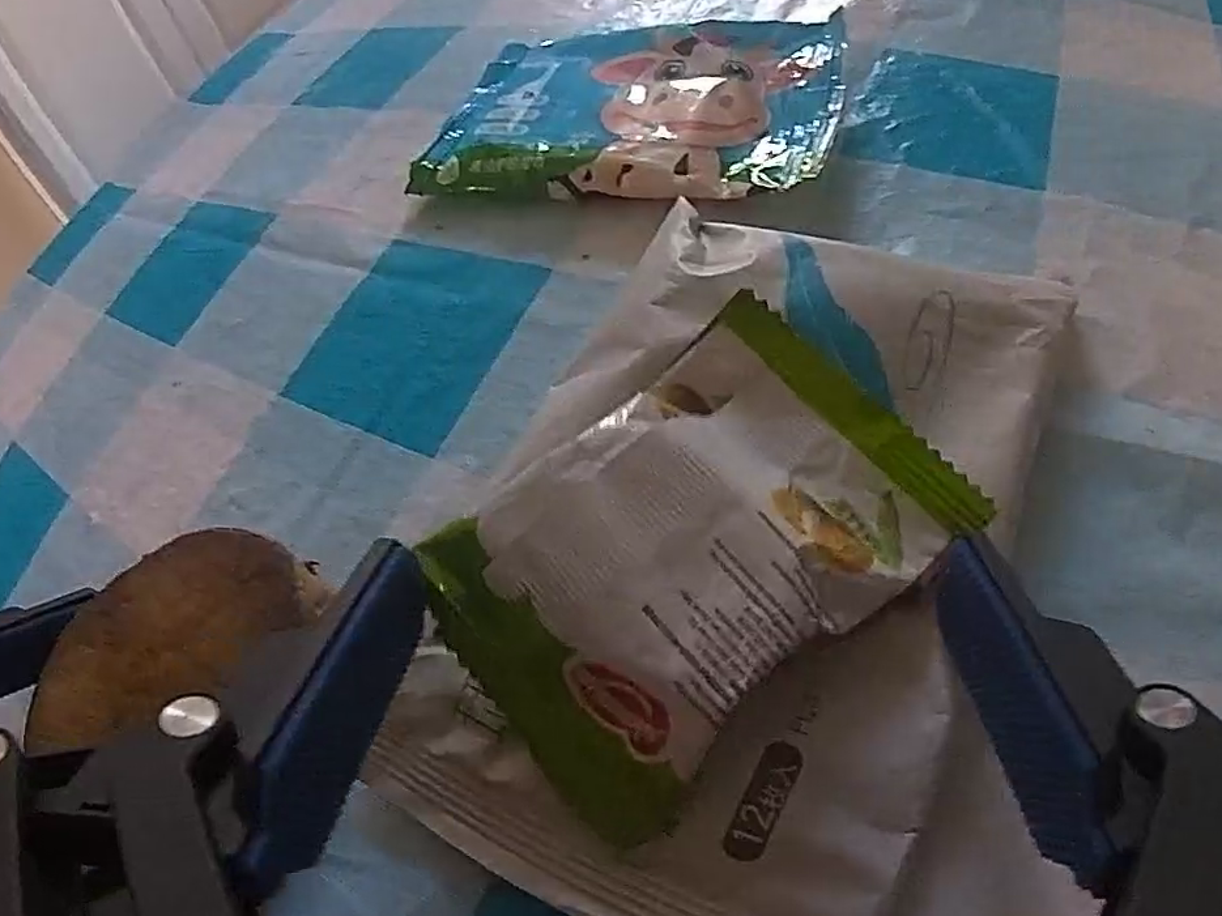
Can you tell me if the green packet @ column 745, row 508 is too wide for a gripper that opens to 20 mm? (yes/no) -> yes
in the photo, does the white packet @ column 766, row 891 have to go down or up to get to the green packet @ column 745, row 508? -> up
